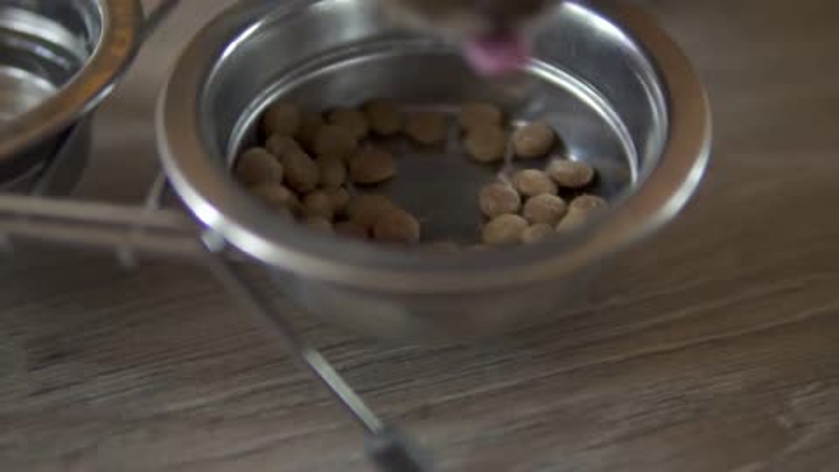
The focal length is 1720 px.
1. please estimate depth for the brown kibble piece at (275, 194)
(in m)
0.417 meters
2. What is the distance between the camera and the point at (154, 366)? (in m)
0.422 meters
3. what is distance between the point at (154, 366) and the brown kibble piece at (275, 194)
(in m)
0.052 meters
4. So how far away from us is the point at (708, 395) in this picture? (in m)
0.414 meters
5. How far does the camera sit from the point at (198, 170)? (in m)
0.377 meters
6. The point at (413, 327) — depth? (in m)
0.388 meters
